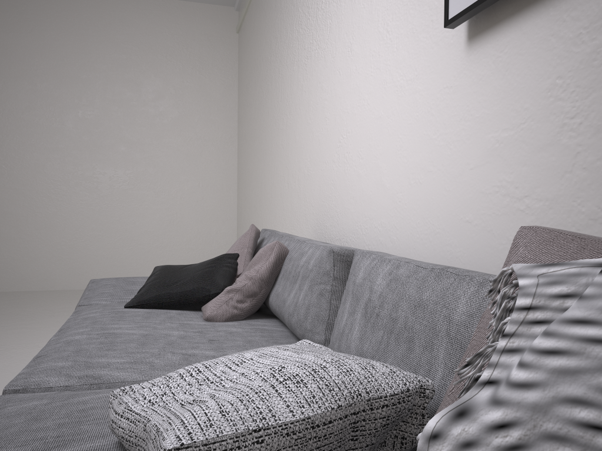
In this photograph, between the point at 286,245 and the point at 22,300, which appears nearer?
the point at 286,245

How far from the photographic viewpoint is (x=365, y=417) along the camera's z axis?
699 millimetres

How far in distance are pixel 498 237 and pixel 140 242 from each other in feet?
16.8

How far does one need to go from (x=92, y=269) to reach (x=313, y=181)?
3.75 metres

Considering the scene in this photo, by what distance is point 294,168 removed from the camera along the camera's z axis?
3338 millimetres

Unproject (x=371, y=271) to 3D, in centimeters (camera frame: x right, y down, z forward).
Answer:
(12, 11, 124)

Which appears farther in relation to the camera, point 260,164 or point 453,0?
point 260,164

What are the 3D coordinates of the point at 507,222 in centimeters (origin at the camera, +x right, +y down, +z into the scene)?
(44, -1, 125)

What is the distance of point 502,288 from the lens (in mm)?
547

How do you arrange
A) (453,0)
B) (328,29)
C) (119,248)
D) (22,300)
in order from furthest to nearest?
1. (119,248)
2. (22,300)
3. (328,29)
4. (453,0)

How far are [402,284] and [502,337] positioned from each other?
0.60 metres

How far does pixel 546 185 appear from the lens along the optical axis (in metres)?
1.12

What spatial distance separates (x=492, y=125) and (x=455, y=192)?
0.23m

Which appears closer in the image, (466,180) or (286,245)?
(466,180)

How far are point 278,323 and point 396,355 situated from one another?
1.01 meters

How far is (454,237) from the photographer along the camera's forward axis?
4.83 feet

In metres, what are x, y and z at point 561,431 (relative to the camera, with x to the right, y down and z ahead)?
(0.17, 0.14, 0.36)

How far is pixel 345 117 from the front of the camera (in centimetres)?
238

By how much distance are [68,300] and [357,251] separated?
437 centimetres

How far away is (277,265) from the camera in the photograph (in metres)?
1.95

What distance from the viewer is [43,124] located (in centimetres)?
546

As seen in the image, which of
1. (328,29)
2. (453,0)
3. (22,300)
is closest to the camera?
(453,0)

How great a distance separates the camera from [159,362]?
1407mm
